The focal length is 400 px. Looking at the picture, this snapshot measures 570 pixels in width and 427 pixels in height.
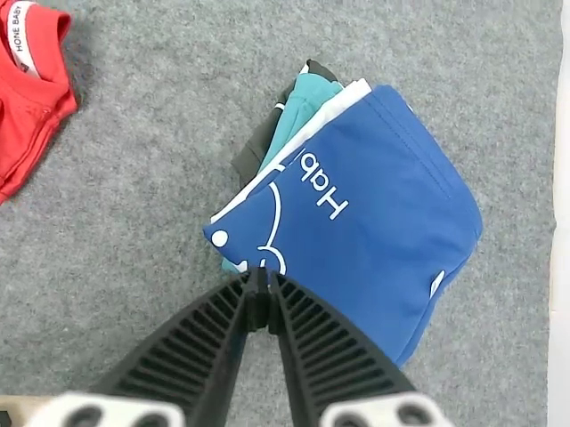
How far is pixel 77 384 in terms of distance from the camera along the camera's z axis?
0.863 ft

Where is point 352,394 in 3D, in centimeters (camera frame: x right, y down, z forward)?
(1.2, 3.7, 8.2)

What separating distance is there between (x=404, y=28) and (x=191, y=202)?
0.917ft

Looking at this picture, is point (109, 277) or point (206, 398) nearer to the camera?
point (206, 398)

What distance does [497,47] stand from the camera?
1.510 feet

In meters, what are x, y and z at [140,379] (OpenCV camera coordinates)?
(-0.032, 0.034, 0.084)

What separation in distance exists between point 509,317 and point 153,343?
1.440 ft

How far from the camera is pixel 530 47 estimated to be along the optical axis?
484 millimetres

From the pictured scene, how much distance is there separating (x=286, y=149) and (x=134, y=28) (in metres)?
0.144

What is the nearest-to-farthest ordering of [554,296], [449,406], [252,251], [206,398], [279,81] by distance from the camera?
1. [206,398]
2. [252,251]
3. [279,81]
4. [449,406]
5. [554,296]

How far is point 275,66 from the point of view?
0.342 meters

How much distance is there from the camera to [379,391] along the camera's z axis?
81mm

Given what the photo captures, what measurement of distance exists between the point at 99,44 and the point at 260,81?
0.121 meters

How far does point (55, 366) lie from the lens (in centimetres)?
25.9

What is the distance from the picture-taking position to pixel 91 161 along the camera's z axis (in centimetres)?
27.8

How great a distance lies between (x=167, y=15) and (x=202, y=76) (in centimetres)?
5.1

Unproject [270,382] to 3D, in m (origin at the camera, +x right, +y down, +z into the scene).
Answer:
(-0.018, 0.133, 0.316)

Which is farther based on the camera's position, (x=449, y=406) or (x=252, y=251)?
(x=449, y=406)

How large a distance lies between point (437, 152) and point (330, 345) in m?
0.238

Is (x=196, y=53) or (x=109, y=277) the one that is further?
(x=196, y=53)

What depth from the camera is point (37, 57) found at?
243 millimetres

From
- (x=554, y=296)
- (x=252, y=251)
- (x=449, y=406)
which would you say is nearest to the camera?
(x=252, y=251)

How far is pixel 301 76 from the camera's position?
32.7 cm
